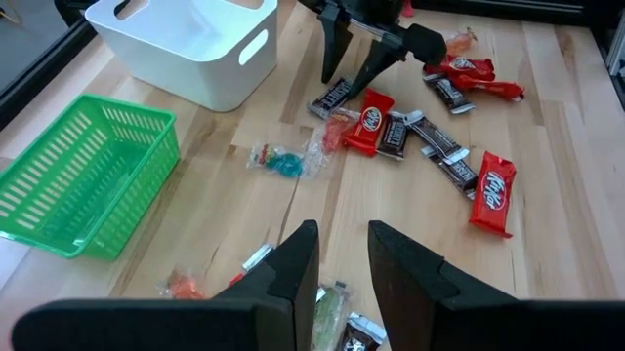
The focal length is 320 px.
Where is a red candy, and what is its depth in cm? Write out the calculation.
Location: (506, 89)
Opposite edges: (448, 78), (522, 93)
Size in the image = √((522 - 448)² + (93 - 78)²) = 76 px
True size ≈ 8.7 cm
Depth = focal length · true size / size in the image = 320 · 8.7 / 76 = 36.6 cm
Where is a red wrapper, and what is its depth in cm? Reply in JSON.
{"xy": [498, 172], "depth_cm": 31.6}
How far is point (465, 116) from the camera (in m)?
0.379
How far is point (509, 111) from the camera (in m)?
0.384
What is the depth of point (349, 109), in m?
0.382
